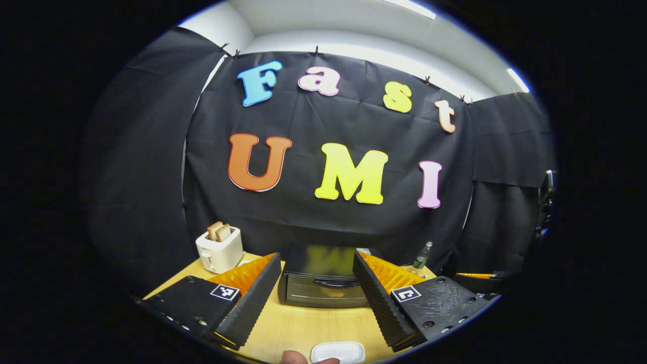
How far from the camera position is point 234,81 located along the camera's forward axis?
2.066 ft

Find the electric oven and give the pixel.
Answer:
(323, 283)

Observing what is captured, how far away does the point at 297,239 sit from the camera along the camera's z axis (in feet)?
2.42

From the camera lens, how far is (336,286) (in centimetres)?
34.5

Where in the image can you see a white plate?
(337, 352)

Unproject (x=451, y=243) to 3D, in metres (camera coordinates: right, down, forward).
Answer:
(0.847, 0.431, 0.738)

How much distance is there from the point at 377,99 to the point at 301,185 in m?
0.65

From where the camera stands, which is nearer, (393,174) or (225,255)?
(225,255)

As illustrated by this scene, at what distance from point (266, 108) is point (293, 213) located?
60.6 cm

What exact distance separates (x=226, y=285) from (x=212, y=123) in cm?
87.0

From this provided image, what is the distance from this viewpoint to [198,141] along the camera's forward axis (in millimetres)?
616

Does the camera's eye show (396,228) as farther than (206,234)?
Yes

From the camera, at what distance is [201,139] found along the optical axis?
0.62m

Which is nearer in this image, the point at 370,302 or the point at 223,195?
the point at 370,302

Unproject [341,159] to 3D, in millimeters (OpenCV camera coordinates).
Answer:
(92, -138, 744)

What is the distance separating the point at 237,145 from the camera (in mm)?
688

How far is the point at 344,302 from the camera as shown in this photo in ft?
1.20

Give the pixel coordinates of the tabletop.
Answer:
(297,328)

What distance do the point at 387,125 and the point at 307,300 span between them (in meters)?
0.90

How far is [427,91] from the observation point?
2.293 feet
